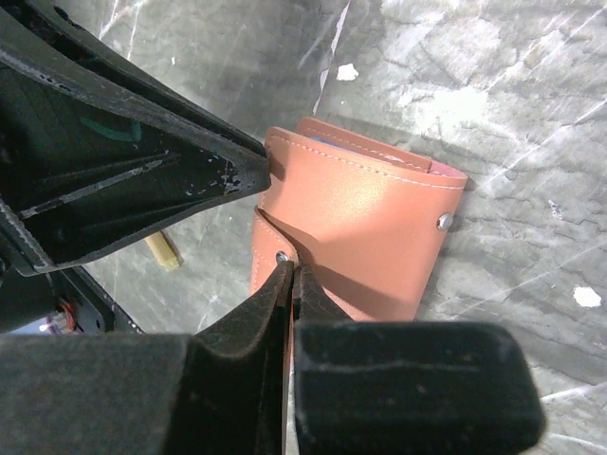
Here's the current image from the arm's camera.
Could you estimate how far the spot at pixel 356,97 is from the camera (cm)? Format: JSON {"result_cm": 14.3}
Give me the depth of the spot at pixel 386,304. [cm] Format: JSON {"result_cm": 14.0}
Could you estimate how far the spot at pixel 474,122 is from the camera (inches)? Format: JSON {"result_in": 4.8}
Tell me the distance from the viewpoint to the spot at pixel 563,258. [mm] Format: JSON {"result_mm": 118}
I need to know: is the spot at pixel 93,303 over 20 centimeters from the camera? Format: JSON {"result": true}
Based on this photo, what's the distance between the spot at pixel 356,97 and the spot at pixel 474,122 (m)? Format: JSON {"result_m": 0.045}
